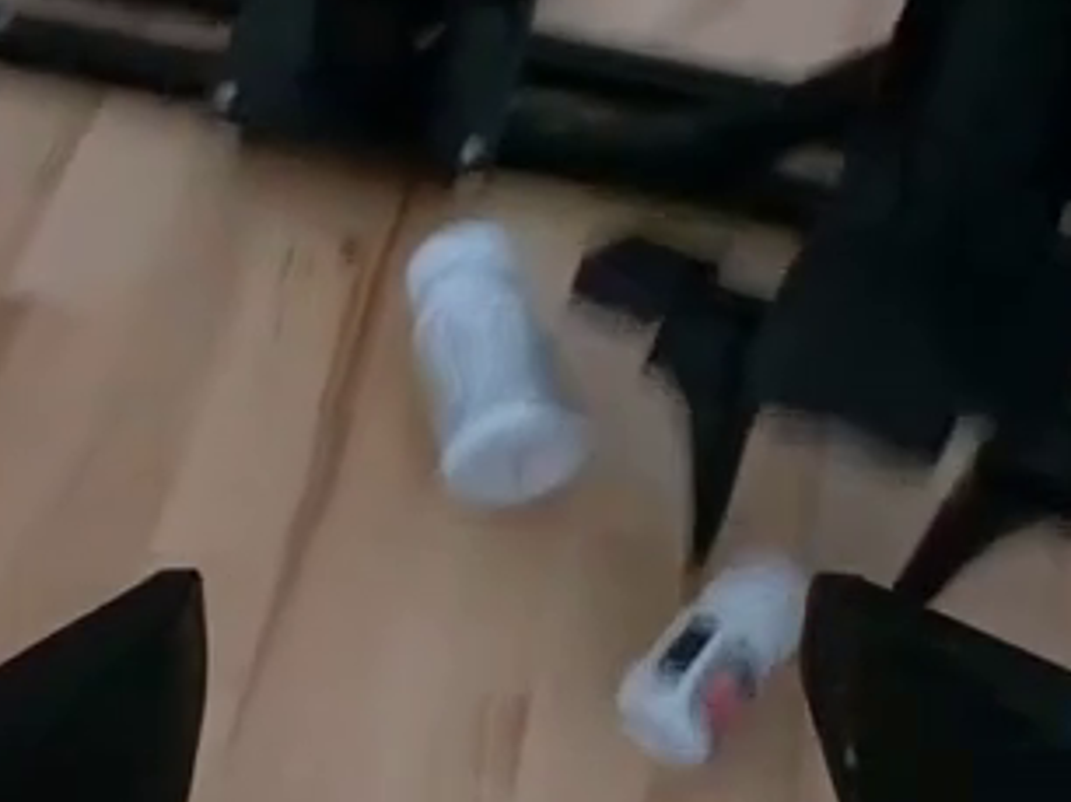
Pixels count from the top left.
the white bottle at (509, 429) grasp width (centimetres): 4.4
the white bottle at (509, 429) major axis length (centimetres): 10.9
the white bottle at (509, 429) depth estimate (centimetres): 37.3
